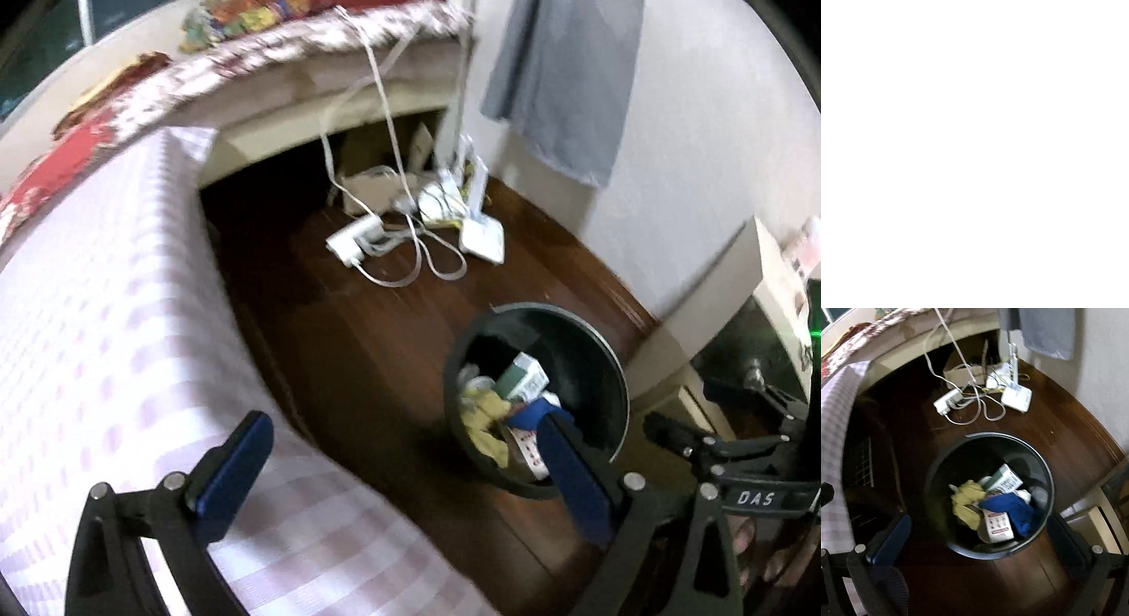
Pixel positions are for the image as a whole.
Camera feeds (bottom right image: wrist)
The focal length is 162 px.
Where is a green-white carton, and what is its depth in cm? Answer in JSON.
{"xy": [1004, 482], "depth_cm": 37.6}
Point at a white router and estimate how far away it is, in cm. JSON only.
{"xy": [1016, 398], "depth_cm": 63.4}
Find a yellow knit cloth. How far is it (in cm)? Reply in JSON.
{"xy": [967, 501], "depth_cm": 36.3}
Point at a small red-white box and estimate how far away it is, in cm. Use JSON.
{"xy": [999, 525], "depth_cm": 33.6}
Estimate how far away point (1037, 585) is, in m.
0.374
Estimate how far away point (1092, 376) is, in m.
0.386
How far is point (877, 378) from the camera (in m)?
0.542
